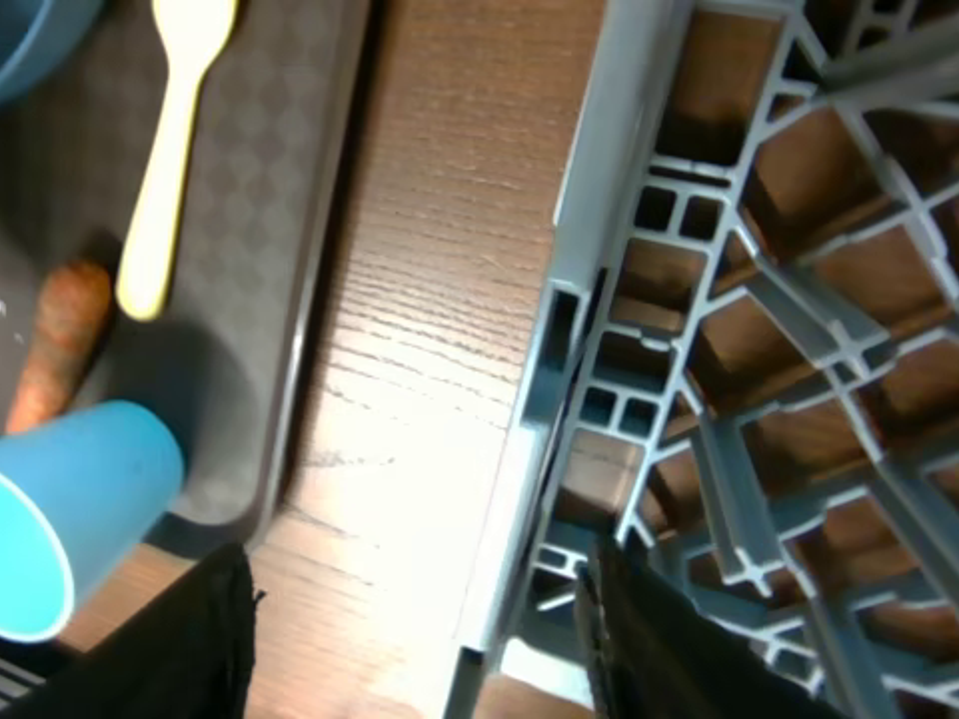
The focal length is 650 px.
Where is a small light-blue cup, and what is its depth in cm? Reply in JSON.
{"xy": [32, 508], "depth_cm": 22.2}
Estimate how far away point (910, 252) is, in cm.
18.7
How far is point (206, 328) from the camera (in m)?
0.28
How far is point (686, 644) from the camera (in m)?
0.07
